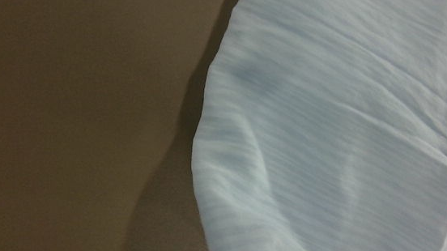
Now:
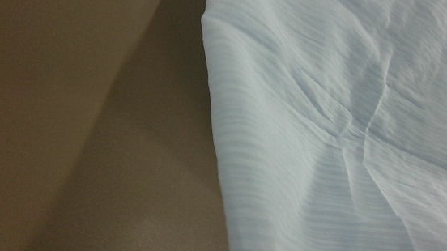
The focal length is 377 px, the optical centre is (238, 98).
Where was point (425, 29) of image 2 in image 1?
out of view
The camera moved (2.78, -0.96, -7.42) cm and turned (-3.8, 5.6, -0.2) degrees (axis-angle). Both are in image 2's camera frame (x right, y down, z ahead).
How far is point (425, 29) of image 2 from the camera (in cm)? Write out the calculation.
In image 1: out of view, so can't triangulate
Depth ≈ 32.8 cm
